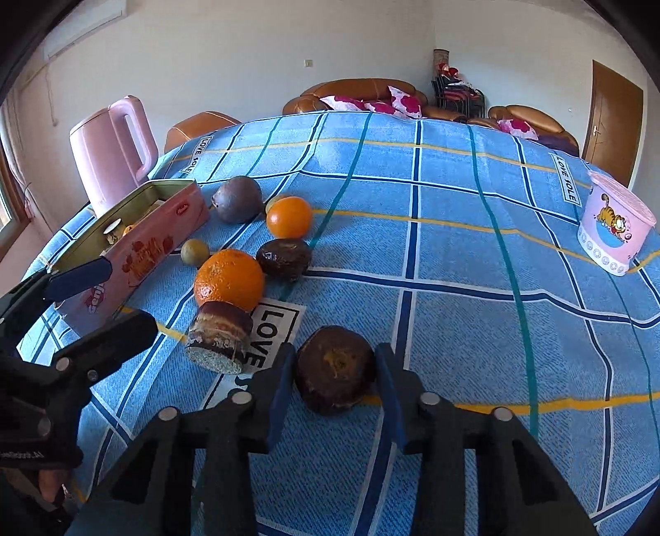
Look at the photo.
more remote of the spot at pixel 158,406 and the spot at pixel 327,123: spot at pixel 327,123
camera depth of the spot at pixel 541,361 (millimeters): 104
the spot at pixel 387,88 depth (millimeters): 2285
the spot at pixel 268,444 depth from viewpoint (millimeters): 64
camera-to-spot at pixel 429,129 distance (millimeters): 291
